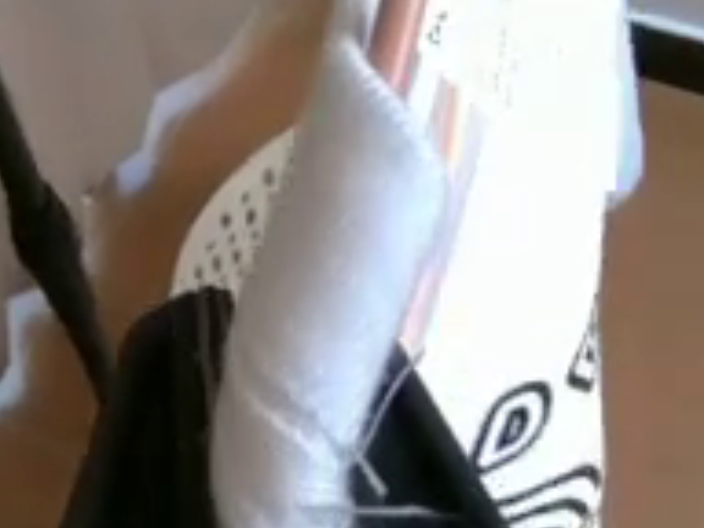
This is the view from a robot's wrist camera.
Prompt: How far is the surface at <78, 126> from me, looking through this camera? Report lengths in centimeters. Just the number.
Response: 132.9

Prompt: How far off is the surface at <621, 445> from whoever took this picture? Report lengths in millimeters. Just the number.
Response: 1337

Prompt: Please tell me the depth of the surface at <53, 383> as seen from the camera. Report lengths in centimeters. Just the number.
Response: 134.2

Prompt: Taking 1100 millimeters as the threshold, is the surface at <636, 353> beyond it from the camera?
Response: Yes

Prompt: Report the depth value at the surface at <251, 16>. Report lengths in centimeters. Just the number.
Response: 161.7

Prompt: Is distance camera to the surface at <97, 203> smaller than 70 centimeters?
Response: No

